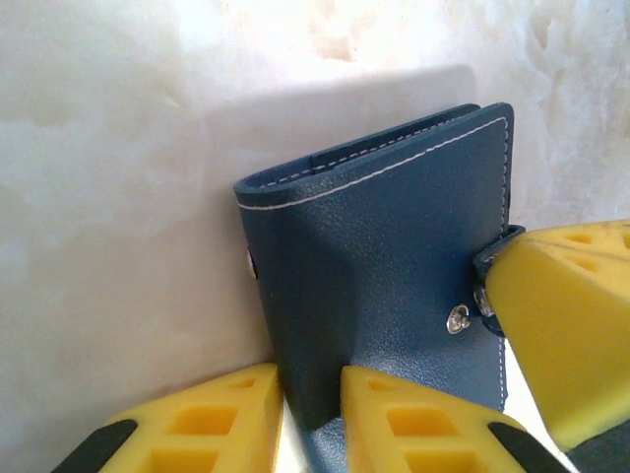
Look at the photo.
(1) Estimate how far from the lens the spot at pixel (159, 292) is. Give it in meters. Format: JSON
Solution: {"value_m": 0.072}
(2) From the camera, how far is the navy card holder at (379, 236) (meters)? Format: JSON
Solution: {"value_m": 0.081}
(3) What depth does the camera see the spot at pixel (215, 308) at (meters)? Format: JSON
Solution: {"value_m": 0.079}
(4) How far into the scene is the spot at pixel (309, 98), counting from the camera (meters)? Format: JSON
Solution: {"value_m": 0.081}
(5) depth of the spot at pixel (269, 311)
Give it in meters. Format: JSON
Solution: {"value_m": 0.078}
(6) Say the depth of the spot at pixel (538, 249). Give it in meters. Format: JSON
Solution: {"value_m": 0.083}
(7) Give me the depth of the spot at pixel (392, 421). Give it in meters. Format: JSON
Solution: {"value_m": 0.070}
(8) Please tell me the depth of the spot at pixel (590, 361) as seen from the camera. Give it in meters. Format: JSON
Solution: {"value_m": 0.072}
